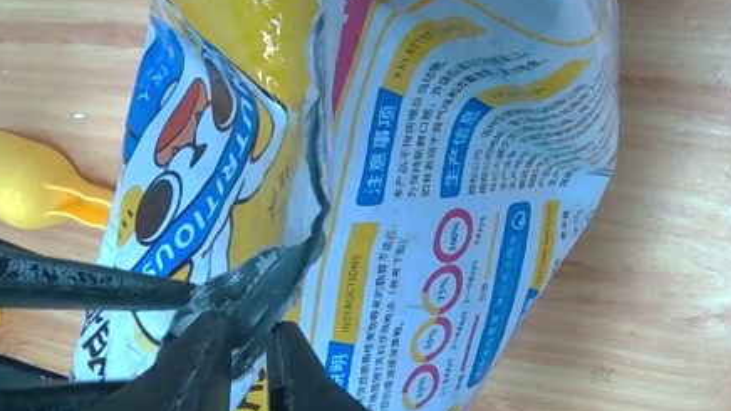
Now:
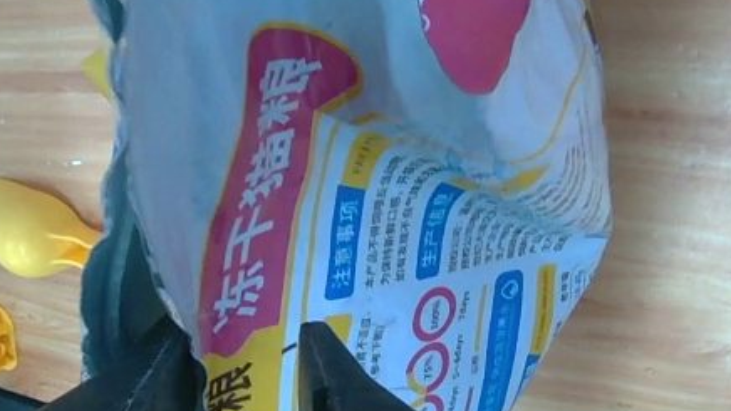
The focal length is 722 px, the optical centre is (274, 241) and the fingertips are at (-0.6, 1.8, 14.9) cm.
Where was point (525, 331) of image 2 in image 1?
[528, 264]
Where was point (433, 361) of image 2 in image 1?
[448, 284]
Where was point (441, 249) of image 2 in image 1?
[463, 170]
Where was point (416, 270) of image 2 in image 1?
[440, 188]
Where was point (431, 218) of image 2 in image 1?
[457, 137]
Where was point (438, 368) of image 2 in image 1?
[451, 291]
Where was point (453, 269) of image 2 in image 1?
[472, 192]
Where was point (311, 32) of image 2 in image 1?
out of view
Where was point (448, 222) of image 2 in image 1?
[471, 142]
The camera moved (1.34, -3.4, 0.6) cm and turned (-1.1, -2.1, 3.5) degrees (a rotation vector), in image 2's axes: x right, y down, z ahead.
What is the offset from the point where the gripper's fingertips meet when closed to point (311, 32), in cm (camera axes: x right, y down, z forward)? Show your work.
Match in image 1: out of view, so can't triangulate
Estimated depth ≈ 13.0 cm
Right of the camera = (x − centre x) × depth / focal length = (311 − 274) × 13.0 / 722 = 0.7 cm
Down from the camera = (y − centre y) × depth / focal length = (32 − 241) × 13.0 / 722 = -3.8 cm
Offset = (right, down, depth) − fingertips = (0.7, -3.8, 13.0) − (-0.6, 1.8, 14.9) = (1.3, -5.6, -1.9) cm
Would the fingertips close on that exact spot? no
